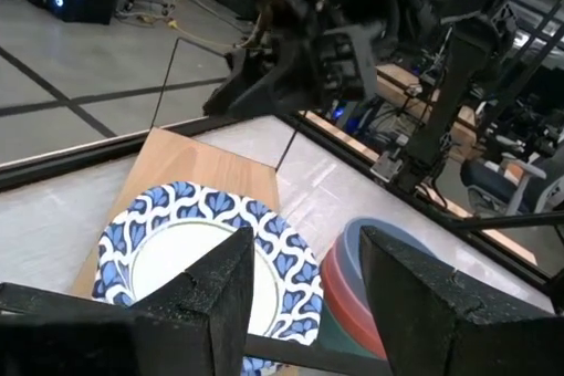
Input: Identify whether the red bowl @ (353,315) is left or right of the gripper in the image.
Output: right
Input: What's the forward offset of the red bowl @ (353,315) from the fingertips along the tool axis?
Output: approx. 16.1 cm
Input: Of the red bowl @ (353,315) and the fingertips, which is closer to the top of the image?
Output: the fingertips
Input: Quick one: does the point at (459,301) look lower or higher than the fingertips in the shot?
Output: lower
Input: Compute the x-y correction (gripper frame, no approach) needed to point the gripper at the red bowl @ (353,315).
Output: right: 5.9 cm / down: 16.6 cm
